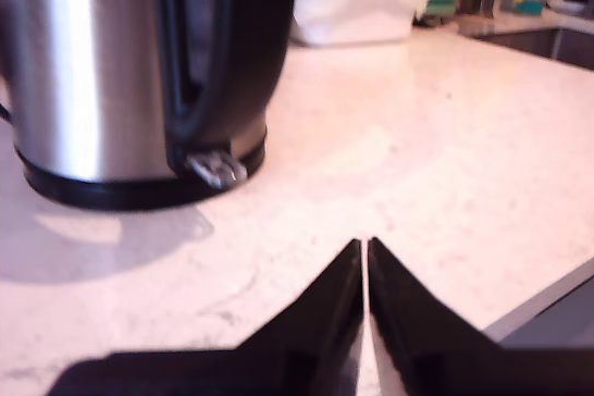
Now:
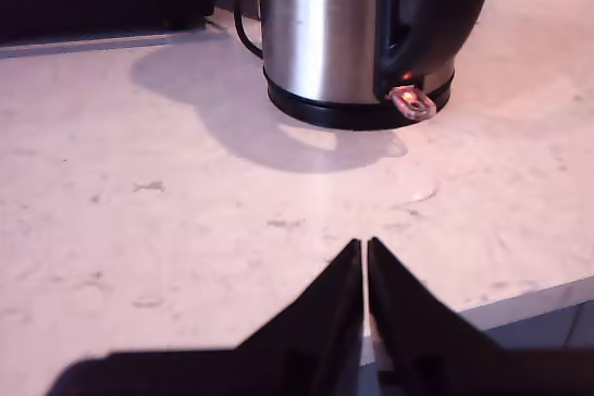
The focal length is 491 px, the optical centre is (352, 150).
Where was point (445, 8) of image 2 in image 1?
[240, 62]
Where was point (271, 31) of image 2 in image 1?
[20, 96]
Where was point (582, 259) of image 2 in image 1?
hidden
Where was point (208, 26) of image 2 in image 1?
out of view
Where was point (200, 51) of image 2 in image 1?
out of view
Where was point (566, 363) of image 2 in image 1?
on the gripper
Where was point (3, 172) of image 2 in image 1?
out of view
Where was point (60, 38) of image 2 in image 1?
out of view
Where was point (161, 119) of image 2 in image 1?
out of view
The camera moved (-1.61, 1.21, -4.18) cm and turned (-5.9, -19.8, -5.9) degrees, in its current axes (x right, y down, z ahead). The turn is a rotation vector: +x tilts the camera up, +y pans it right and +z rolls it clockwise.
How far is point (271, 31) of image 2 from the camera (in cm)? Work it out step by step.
Same point in image 1: (20, 96)
Lens distortion: small
Corrected for the turn = (20, 96) rotated by (5.9, 19.8, 5.9) degrees = (232, 34)
Parallax in x = 232 - 271 = -39 px
Pixels from centre = 232 - 352 = -120 px
Depth = (focal length * move right - pixels from centre * move ahead) / parallax = (491 * (-1.61) - (-120) * (-4.18)) / (-39) = (-790.51 - 501.6) / (-39) = -1292.11 / (-39) = 33.1 cm
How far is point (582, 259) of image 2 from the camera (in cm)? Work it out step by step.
Same point in image 1: hidden, so can't triangulate
Depth ~ 23.9 cm
